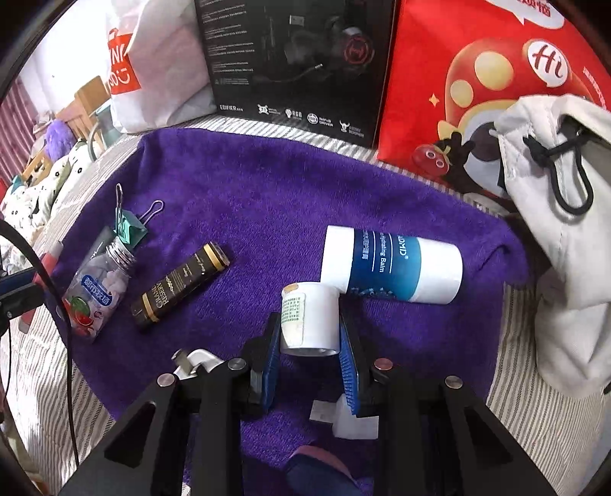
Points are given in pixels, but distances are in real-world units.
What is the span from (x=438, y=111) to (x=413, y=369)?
0.572 feet

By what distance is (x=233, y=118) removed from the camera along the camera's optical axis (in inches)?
9.93

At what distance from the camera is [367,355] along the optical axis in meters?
0.085

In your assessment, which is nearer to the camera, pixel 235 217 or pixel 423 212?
pixel 423 212

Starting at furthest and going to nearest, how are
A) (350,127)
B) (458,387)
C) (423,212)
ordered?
1. (350,127)
2. (423,212)
3. (458,387)

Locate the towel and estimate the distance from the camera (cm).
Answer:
(267, 191), 17.3 cm

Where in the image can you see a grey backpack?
[565, 229]

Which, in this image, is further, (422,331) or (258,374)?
(422,331)

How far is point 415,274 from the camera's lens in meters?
0.105

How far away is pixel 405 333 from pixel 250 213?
13.2cm

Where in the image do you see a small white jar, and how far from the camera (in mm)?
[310,317], 100 mm

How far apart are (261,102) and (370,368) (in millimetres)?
266

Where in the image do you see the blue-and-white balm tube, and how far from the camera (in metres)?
(390, 267), 0.107 metres

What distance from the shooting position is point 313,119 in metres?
0.208

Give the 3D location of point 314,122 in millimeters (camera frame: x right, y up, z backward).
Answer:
(5, 140, -212)

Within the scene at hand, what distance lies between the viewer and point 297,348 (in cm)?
9.5

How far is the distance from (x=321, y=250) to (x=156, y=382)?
11.8cm

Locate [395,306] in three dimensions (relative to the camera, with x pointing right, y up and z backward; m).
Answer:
(0.050, -0.027, -0.129)

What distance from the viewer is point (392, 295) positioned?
4.47 inches

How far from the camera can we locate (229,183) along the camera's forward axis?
181 millimetres

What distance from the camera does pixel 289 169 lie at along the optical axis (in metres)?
0.164
